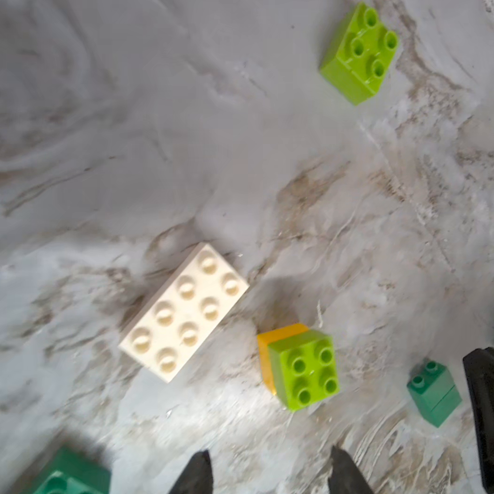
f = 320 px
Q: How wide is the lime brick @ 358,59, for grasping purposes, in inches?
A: 1.4 in
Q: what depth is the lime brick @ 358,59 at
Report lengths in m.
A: 0.170 m
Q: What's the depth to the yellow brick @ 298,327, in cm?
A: 19.3 cm
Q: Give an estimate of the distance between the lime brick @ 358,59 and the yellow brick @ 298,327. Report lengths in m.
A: 0.143 m
